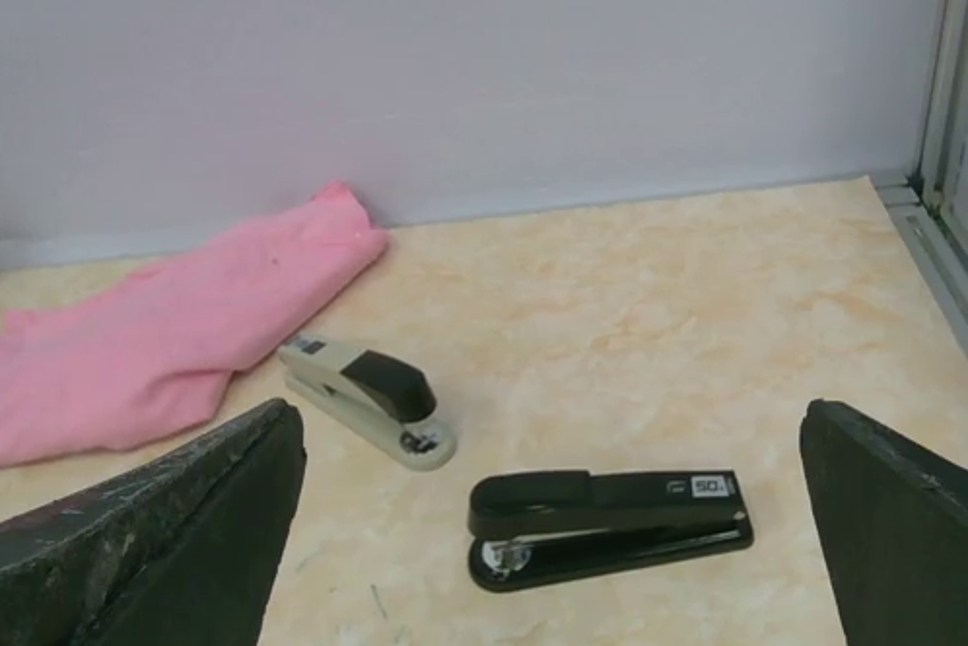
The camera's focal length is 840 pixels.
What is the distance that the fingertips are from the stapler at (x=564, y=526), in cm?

30.4 centimeters

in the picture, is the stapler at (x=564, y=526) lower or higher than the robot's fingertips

lower

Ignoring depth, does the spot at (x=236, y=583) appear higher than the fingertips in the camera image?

no

